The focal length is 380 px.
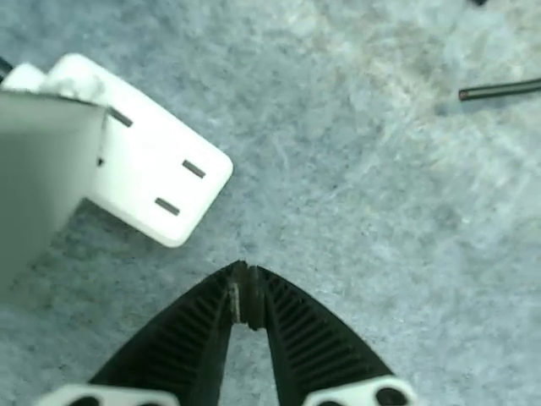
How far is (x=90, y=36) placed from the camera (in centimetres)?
10.1

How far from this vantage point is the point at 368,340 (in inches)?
6.26

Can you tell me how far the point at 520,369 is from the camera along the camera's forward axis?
0.556 feet

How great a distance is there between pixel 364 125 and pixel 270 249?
5.4 cm

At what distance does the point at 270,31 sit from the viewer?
0.100 metres

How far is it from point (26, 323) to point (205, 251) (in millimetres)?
83

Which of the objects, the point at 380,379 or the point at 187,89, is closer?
the point at 380,379

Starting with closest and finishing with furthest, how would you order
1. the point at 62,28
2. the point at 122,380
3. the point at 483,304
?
the point at 122,380
the point at 62,28
the point at 483,304

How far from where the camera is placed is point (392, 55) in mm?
104

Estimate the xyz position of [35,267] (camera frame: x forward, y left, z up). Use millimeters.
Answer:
(138, 88, -23)

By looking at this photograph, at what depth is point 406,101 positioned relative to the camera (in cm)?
11.0

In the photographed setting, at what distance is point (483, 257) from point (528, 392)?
3.62 inches

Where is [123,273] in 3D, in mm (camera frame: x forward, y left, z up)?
(140, 57, -26)

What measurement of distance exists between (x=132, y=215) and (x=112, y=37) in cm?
4.7

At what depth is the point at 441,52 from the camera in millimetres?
103

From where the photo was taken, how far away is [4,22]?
9.8 centimetres

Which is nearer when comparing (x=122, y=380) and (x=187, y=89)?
(x=122, y=380)

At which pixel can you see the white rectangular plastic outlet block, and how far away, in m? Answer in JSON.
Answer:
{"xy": [156, 173], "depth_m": 0.099}
